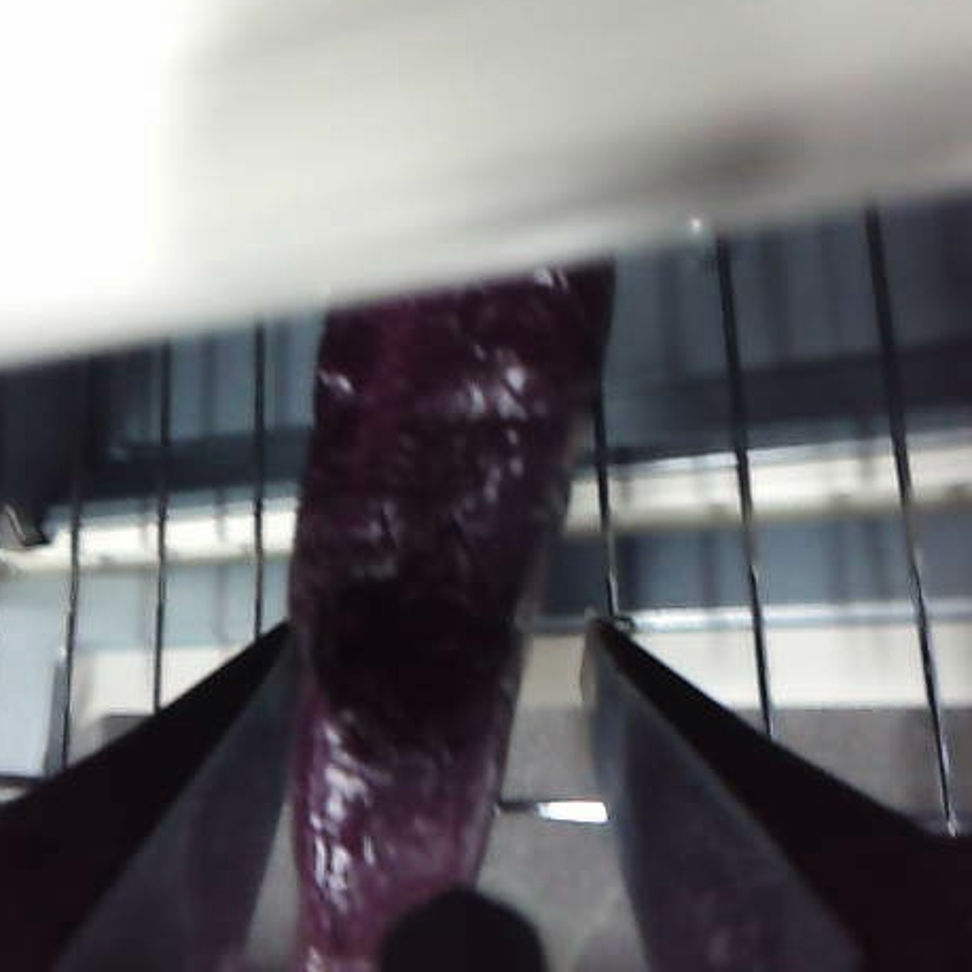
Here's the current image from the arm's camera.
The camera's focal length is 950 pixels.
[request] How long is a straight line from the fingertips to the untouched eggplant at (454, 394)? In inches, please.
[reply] Straight-line range from the fingertips to the untouched eggplant: 1.4 inches.
